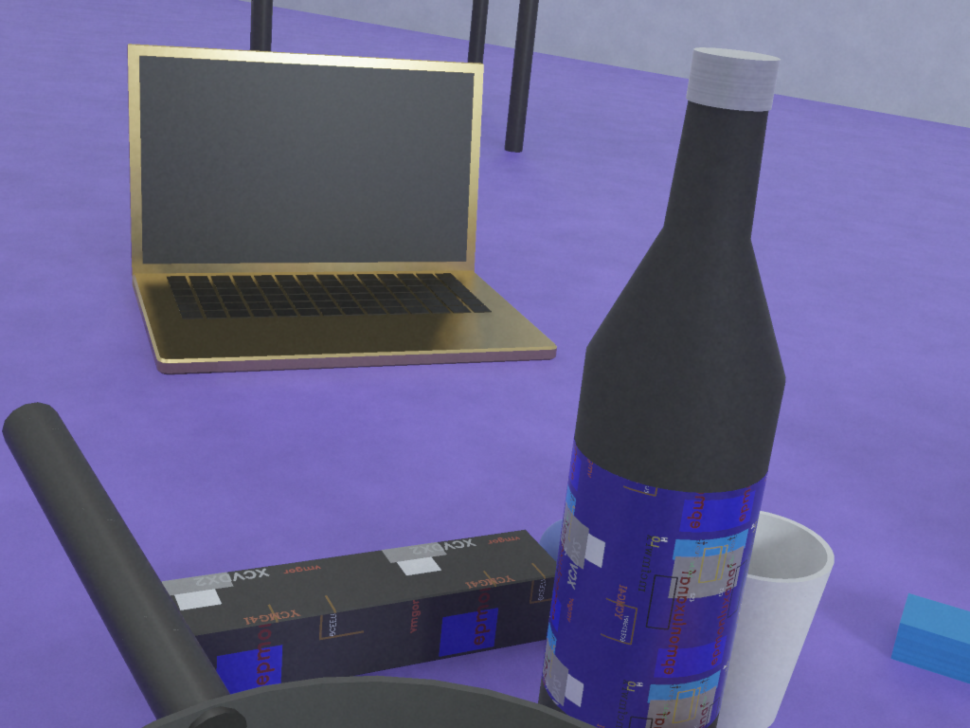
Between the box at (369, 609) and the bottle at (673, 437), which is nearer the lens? bottle
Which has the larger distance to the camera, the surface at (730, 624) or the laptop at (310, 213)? laptop at (310, 213)
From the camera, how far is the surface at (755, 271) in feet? 1.4
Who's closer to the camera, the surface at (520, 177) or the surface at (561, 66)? surface at (520, 177)
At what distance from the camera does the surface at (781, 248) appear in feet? 4.7
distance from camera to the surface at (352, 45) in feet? 9.4
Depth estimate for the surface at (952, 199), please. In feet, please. 5.9
